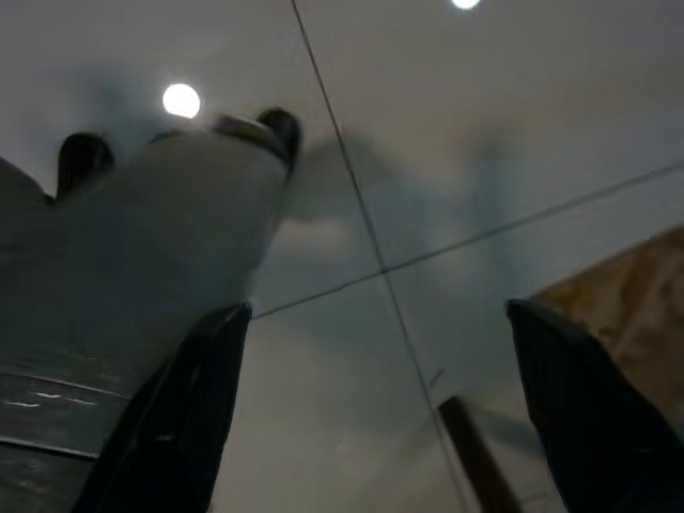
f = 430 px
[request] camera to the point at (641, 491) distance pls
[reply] approximately 66 mm
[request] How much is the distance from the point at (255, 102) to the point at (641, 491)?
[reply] approximately 537 mm
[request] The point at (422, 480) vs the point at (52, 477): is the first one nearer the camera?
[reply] no
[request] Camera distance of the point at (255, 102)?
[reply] approximately 532 mm
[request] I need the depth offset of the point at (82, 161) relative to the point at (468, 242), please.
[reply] approximately -103 mm
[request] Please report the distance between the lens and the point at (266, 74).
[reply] approximately 525 mm
